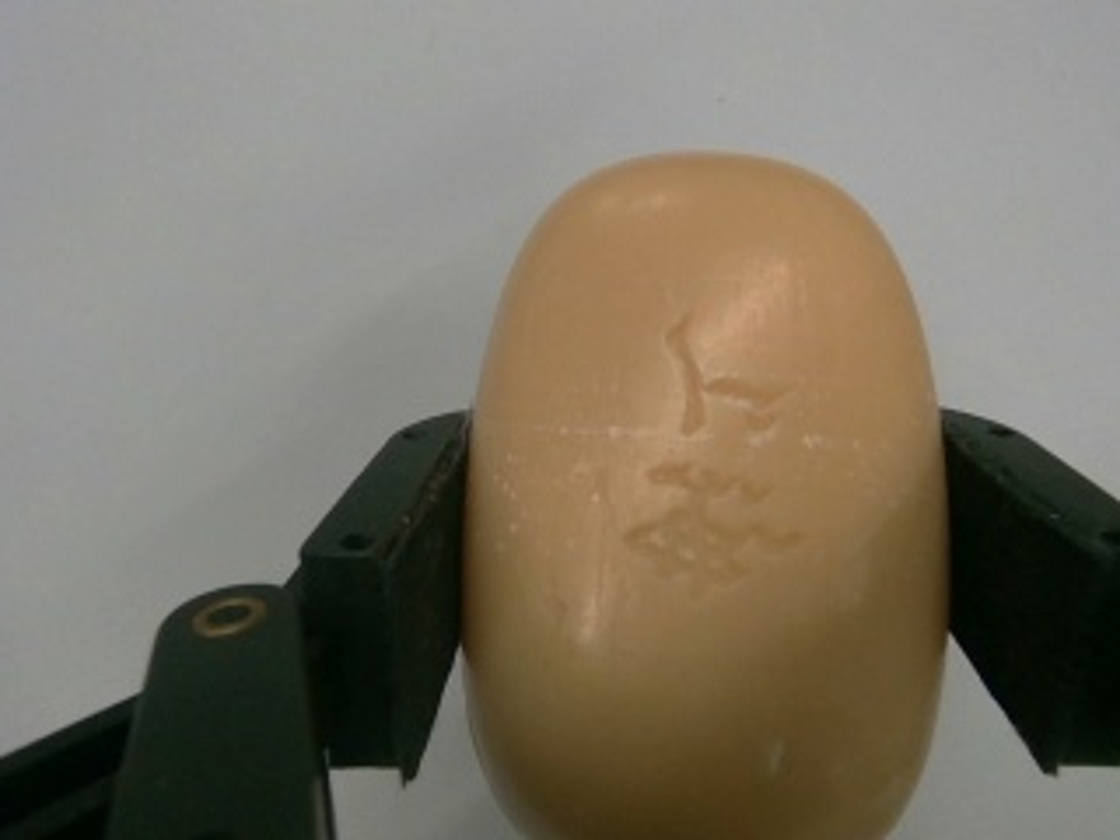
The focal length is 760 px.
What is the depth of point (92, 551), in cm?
15.5
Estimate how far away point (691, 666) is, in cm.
7.4
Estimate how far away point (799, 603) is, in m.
0.075
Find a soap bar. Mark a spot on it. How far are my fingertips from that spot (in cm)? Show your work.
Where the fingertips would meet: pixel (685, 463), depth ≈ 11.2 cm
Soap bar: pixel (705, 558), depth ≈ 7.6 cm
Ahead = object depth - fingertip depth = 7.6 - 11.2 = -3.6 cm
Right of the fingertips ≈ -0.1 cm
Down from the fingertips ≈ 0.7 cm
Total distance = √(ahead² + right² + down²) = √((-3.6)² + (-0.1)² + 0.7²) = 3.7 cm
